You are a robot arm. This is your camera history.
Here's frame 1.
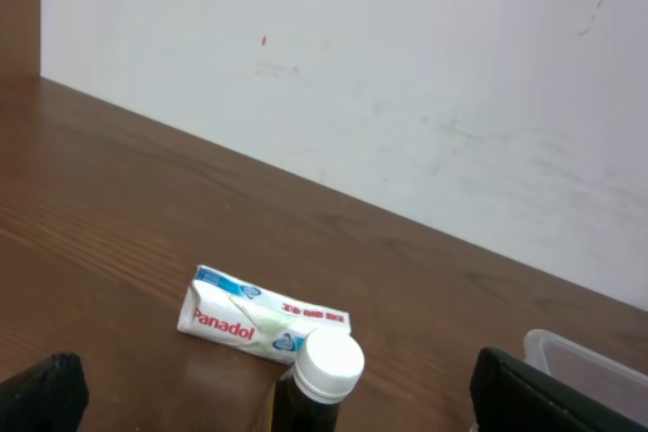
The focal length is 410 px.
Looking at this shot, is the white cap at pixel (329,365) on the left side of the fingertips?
No.

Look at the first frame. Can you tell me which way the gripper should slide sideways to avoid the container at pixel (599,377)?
Left.

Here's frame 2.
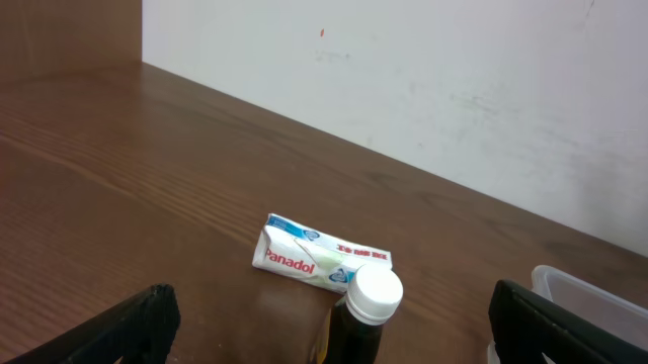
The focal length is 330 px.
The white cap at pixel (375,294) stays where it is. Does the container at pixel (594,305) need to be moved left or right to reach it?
Left.

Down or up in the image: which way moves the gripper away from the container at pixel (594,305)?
Up.

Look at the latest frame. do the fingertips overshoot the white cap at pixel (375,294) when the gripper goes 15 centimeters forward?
Yes.

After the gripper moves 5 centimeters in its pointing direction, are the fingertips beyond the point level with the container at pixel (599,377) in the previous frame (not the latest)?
No.

